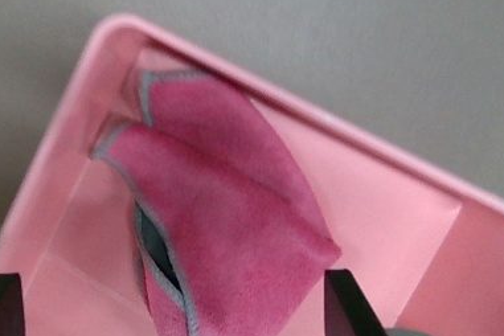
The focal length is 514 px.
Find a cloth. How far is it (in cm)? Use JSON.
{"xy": [227, 210], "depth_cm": 28.4}
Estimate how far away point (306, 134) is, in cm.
31.4
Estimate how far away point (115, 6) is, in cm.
30.2
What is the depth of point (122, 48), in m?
0.26
